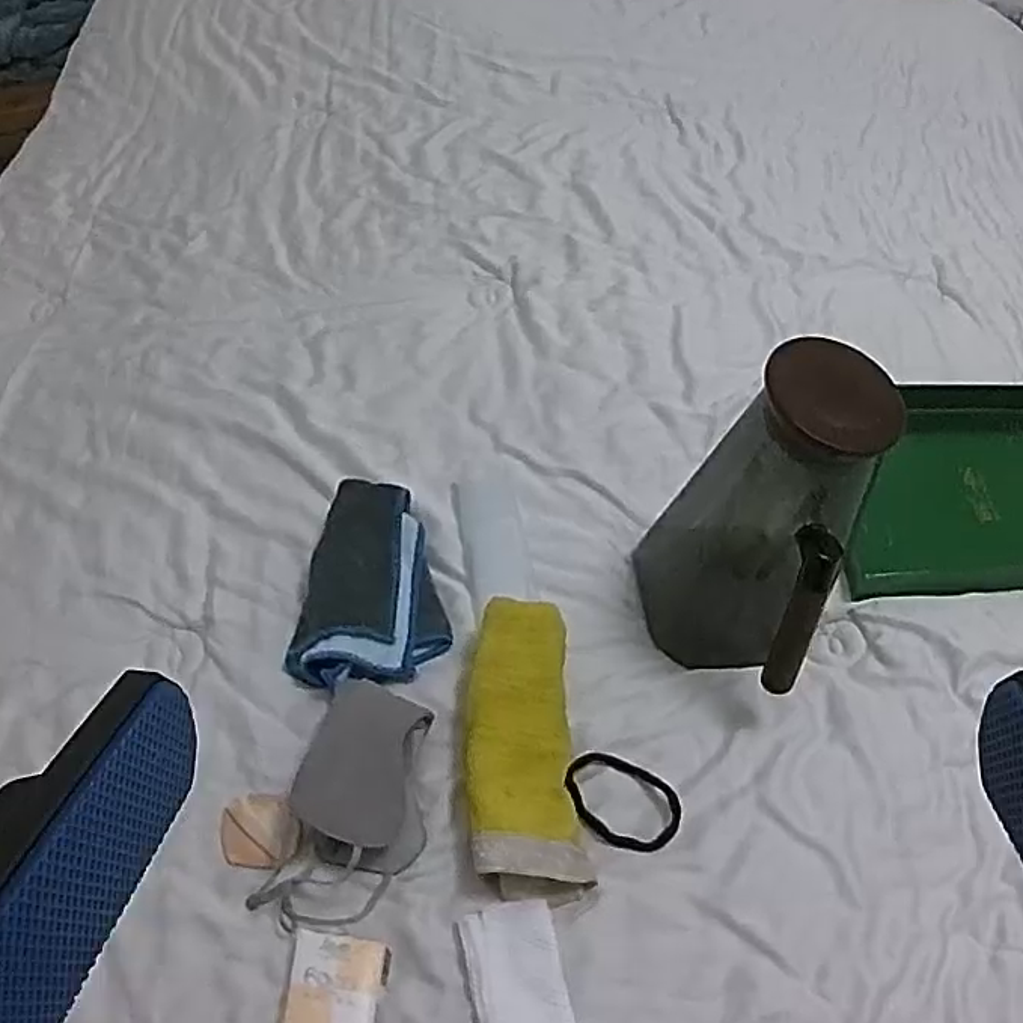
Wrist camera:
Operator: How far from the white folded tissue located at (x=523, y=986) is the pale long packet located at (x=496, y=534), in meters? Use a full sentence.
Robot: The distance from the pale long packet located at (x=496, y=534) to the white folded tissue located at (x=523, y=986) is 0.330 meters.
Operator: How far from the grey mask located at (x=357, y=764) is the folded blue cloth located at (x=368, y=591), in meters? Use a full sentence.
Robot: The distance from the folded blue cloth located at (x=368, y=591) to the grey mask located at (x=357, y=764) is 0.125 meters.
Operator: How far from the bed located at (x=576, y=184) is the yellow towel located at (x=516, y=726), in meters? Use a full sentence.
Robot: The distance from the yellow towel located at (x=516, y=726) to the bed located at (x=576, y=184) is 0.684 meters.
Operator: The folded blue cloth located at (x=368, y=591) — depth, in meters? Use a full sentence.
Robot: The distance between the lens and the folded blue cloth located at (x=368, y=591) is 0.587 meters.
Operator: Which has more distance from the camera: the bed located at (x=576, y=184) or the small orange pack located at (x=335, y=1001)? Use a full sentence.
Robot: Measured from the camera, the farther of the small orange pack located at (x=335, y=1001) and the bed located at (x=576, y=184) is the bed.
